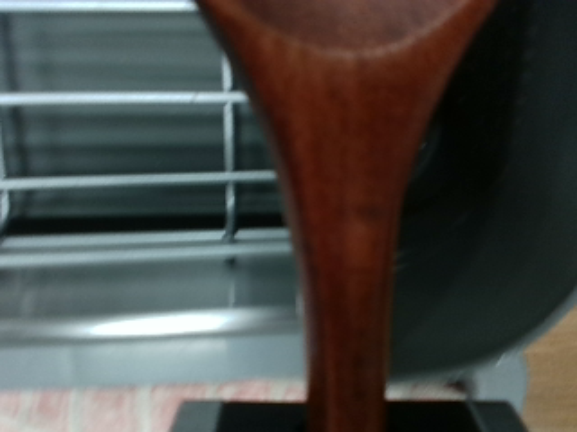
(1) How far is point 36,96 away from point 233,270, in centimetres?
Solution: about 9.5 cm
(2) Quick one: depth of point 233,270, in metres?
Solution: about 0.182 m
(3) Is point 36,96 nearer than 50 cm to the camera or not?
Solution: yes
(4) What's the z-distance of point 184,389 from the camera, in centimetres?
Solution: about 18.2 cm
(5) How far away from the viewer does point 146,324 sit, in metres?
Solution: about 0.154 m
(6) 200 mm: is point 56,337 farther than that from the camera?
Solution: no
